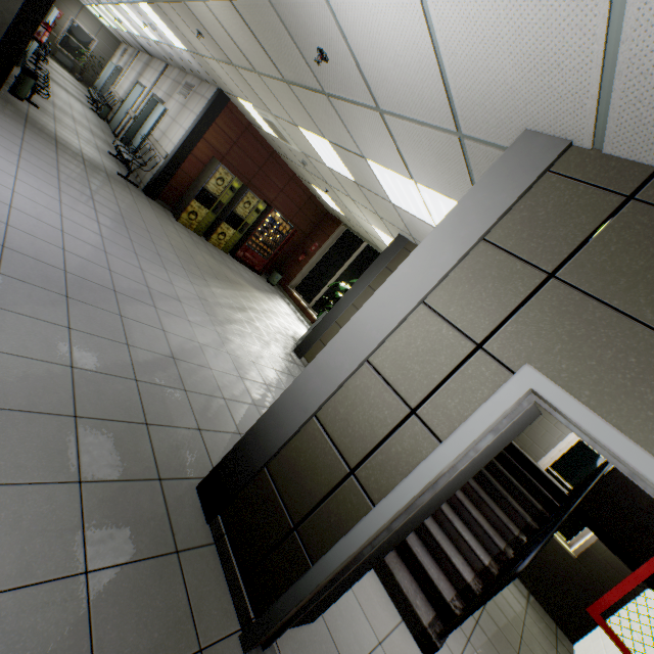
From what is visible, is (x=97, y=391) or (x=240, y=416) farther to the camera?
(x=240, y=416)

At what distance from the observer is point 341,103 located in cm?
362

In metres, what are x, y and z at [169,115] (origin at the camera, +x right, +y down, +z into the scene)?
(-4.73, -6.33, 9.80)

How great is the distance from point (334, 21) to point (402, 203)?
8.78 ft

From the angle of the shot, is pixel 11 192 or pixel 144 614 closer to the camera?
pixel 144 614

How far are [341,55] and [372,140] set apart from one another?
1083 millimetres

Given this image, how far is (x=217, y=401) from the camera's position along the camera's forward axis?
3547 millimetres

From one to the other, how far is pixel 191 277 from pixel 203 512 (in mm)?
4700

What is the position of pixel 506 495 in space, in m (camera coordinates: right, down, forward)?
(2.35, 2.20, 4.28)

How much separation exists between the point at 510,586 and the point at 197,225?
10405mm

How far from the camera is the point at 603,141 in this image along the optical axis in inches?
66.5

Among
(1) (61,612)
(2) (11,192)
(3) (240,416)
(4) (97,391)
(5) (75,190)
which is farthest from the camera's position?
(5) (75,190)

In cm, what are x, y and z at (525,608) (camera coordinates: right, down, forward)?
(311, 441, 512)

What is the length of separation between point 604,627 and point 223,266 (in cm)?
888

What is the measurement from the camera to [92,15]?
17969mm

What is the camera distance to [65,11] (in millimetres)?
17422

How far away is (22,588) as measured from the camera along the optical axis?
4.62 feet

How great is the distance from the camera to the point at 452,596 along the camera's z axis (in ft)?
10.3

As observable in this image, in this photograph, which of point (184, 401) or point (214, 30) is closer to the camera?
point (184, 401)

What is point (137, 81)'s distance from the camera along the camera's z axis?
13516 millimetres

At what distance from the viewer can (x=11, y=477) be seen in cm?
169

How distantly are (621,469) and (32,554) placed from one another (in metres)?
2.63

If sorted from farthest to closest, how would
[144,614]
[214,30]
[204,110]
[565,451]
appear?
[204,110]
[565,451]
[214,30]
[144,614]
